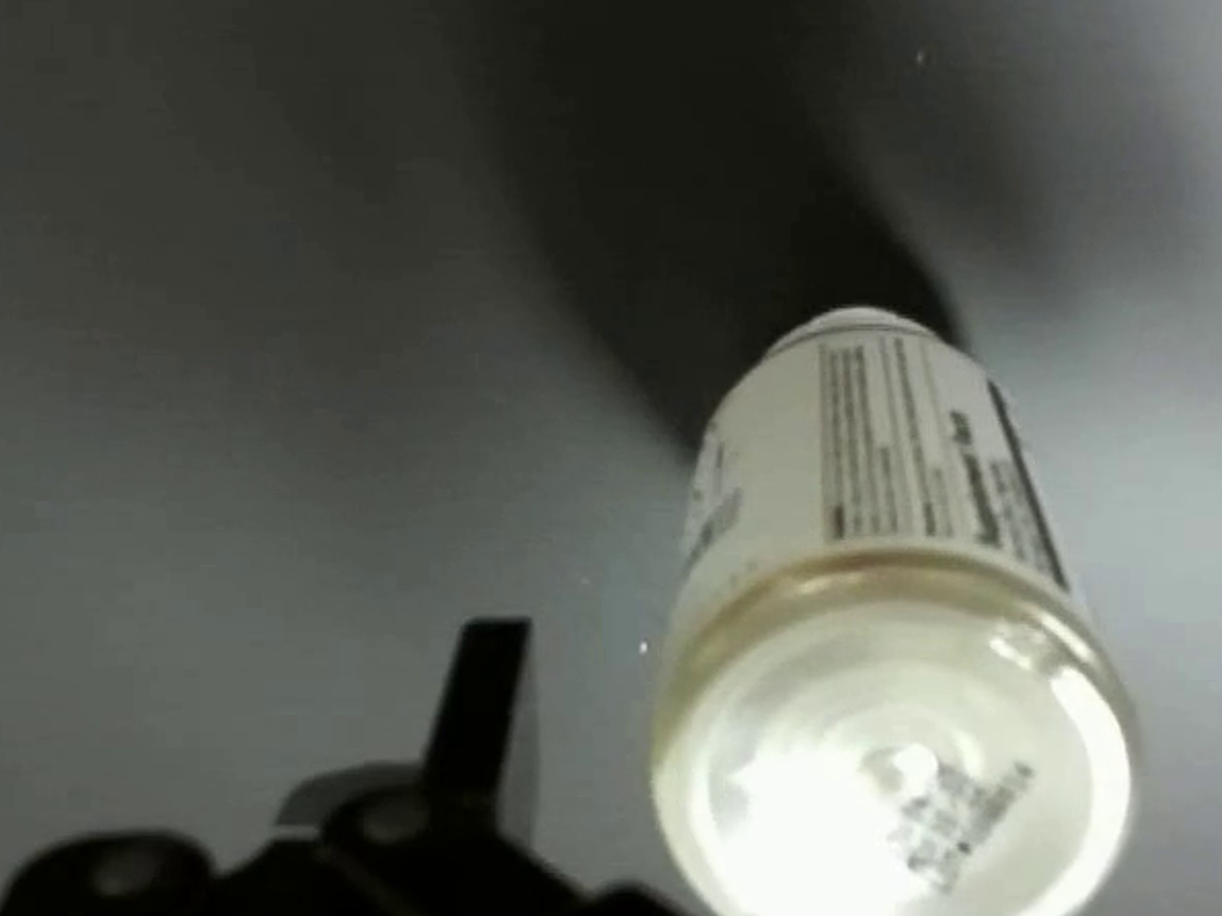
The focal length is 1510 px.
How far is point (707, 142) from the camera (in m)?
0.23
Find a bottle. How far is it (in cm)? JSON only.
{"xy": [892, 744], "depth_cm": 14.9}
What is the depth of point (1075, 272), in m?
0.24
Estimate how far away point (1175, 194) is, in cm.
23.2
